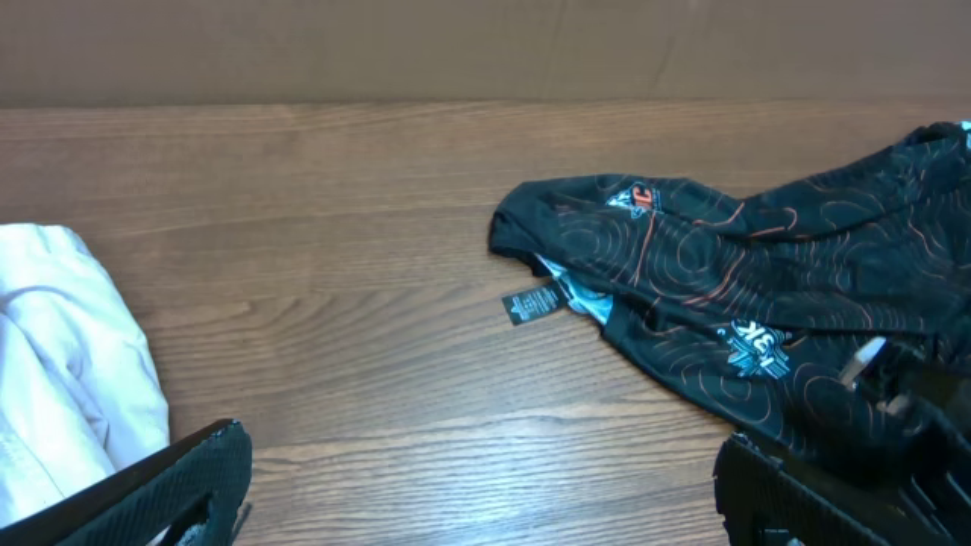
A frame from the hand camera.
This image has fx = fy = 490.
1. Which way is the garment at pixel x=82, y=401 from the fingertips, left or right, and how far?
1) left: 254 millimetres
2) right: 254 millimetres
1
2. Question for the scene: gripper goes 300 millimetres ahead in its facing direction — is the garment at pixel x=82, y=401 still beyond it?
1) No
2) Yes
1
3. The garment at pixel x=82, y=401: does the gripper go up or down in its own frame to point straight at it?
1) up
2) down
2
